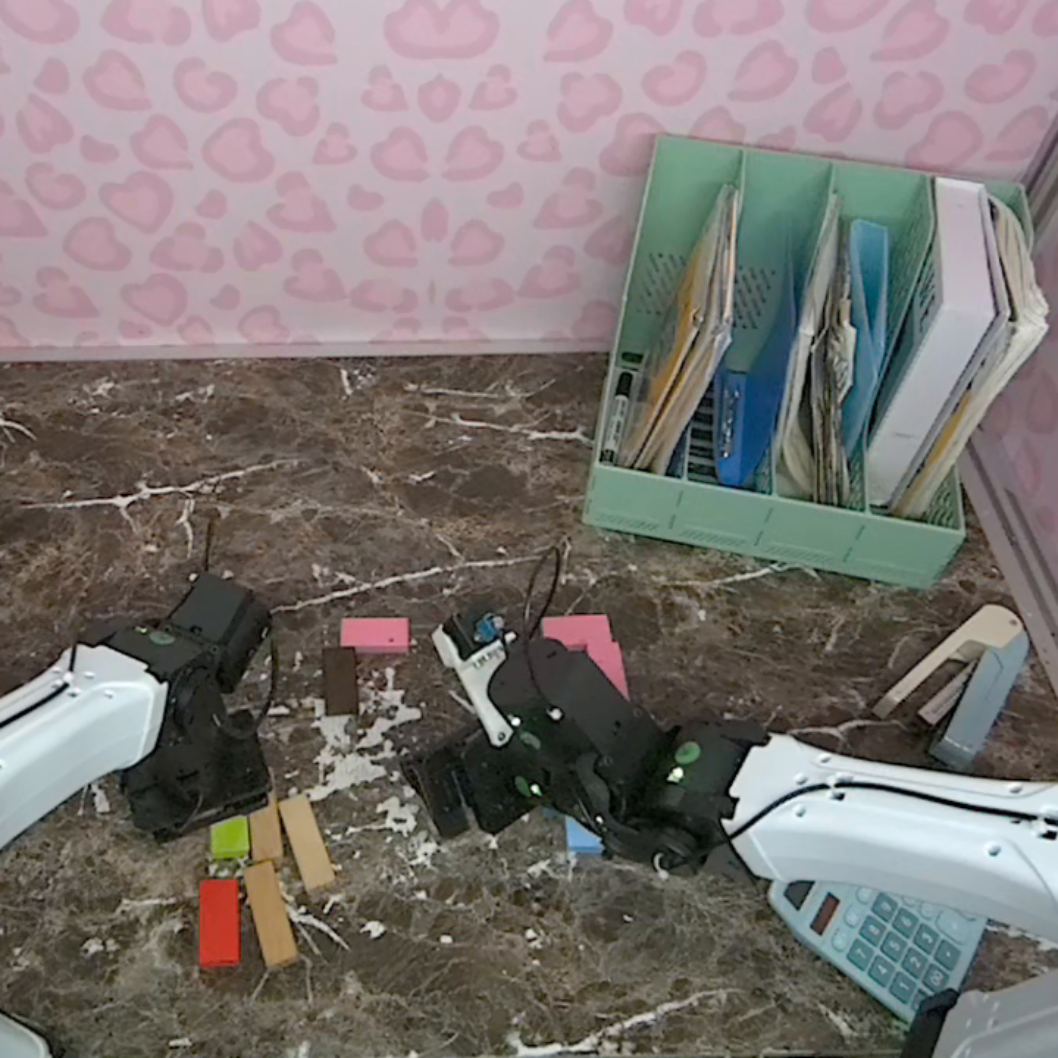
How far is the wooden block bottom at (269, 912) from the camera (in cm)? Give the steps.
Actual size ~ 7.7 cm
Endpoints: (255, 860), (283, 963)
Size in pixels = sqrt((283 - 255)**2 + (963 - 860)**2) = 107 px
Focal length ~ 1100 px
Distance = focal length * actual size / size in pixels = 1100 * 7.7 / 107 = 79.2 cm
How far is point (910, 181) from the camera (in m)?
1.00
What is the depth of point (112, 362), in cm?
124.7
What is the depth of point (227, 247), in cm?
117.3
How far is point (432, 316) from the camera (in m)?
1.25
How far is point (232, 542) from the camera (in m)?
1.08
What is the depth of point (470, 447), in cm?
115.1
